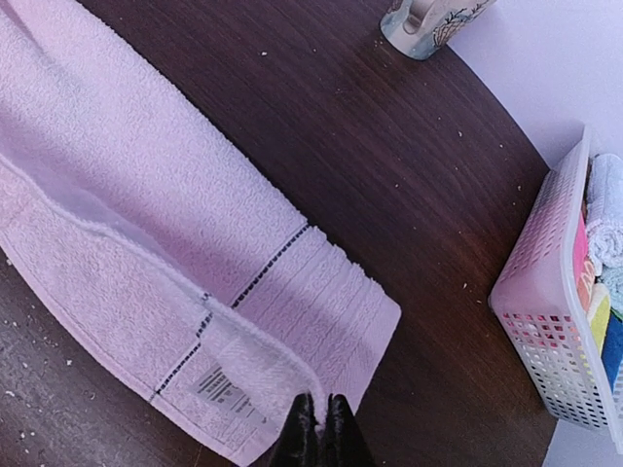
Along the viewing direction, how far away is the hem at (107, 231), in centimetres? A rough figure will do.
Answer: 16 cm
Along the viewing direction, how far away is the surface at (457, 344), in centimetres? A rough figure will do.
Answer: 25 cm
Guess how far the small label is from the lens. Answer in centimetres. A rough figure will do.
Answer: 16 cm
